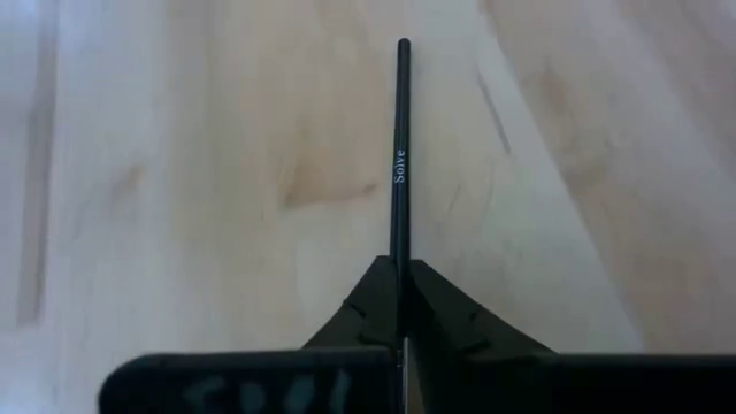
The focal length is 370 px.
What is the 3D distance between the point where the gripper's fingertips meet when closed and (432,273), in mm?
17

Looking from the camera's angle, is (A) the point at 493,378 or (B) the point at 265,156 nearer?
(A) the point at 493,378

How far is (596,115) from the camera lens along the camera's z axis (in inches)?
4.50

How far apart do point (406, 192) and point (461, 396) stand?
0.065m

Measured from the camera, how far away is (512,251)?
10.6 cm

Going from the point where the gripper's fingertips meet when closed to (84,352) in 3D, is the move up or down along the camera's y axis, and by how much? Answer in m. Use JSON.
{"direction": "down", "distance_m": 0.025}

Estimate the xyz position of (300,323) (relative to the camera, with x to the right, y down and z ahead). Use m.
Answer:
(-0.020, 0.033, 0.108)

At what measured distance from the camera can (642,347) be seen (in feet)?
0.308

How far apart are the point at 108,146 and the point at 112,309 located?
0.201ft

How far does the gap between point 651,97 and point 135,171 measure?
174 mm

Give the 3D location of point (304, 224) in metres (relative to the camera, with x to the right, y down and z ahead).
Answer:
(-0.021, 0.005, 0.117)

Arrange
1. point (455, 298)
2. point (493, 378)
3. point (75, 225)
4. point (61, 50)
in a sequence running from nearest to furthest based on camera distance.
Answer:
point (493, 378) < point (455, 298) < point (75, 225) < point (61, 50)

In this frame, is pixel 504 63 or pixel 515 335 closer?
pixel 515 335

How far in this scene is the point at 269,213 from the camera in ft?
0.394

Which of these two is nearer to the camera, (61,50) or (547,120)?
(547,120)

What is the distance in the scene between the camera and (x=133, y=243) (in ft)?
0.407

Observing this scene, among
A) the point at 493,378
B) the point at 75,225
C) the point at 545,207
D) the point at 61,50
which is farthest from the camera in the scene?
the point at 61,50

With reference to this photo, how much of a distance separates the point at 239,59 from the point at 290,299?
9.4cm

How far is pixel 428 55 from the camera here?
0.130m

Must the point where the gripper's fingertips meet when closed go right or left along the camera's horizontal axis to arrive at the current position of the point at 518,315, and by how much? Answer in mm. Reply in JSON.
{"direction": "right", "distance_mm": 30}

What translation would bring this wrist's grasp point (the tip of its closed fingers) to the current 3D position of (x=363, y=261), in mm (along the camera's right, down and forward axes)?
(-12, -4, 1)

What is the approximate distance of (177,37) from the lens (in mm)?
150

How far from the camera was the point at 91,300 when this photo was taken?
12.0 cm

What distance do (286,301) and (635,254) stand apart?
9.9 centimetres

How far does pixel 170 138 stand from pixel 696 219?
0.168 metres

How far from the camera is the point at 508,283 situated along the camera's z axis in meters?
0.103

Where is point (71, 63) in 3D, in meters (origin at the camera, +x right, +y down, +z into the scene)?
(-0.125, -0.061, 0.154)
